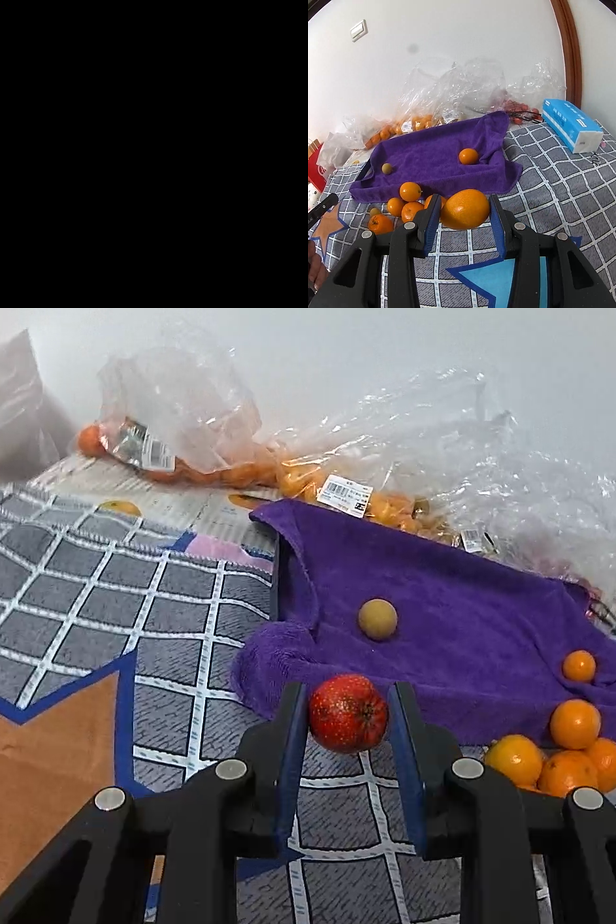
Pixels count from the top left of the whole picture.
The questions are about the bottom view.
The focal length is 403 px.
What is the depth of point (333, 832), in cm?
14.7
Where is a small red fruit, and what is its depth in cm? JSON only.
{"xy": [349, 713], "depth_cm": 10.8}
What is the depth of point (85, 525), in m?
0.26
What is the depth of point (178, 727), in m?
0.16
